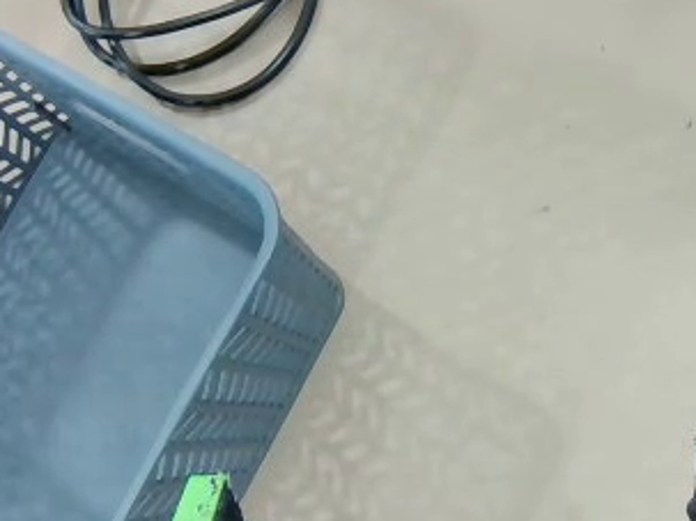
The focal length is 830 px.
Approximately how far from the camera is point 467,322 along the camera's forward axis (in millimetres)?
385

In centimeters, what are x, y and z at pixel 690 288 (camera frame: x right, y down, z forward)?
(15.7, 1.4, 36.1)

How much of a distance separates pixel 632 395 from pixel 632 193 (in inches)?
3.77

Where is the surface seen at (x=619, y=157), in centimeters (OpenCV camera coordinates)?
(12.9, -4.9, 38.1)

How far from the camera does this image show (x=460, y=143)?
1.322 ft

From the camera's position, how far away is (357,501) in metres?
0.383

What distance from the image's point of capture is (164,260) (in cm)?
42.8

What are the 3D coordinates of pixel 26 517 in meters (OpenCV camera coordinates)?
(-0.179, 0.141, 0.422)

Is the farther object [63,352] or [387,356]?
[63,352]

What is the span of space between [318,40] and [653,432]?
0.263 metres

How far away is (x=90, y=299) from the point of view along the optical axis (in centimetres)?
43.6

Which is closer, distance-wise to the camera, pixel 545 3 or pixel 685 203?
pixel 685 203

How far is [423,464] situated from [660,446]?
109 millimetres

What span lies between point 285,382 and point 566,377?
0.127 m

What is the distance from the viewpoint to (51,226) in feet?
1.476

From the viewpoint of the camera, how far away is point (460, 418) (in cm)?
37.8

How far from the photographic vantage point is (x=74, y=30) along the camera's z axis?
482 mm

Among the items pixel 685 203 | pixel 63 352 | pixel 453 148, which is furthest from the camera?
pixel 63 352

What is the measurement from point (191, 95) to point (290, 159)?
0.067 meters

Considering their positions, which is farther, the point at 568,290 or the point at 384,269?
the point at 384,269

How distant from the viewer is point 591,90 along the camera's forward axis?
1.282 ft

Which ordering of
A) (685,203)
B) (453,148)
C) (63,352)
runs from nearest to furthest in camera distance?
(685,203), (453,148), (63,352)

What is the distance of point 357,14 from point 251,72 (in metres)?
0.065
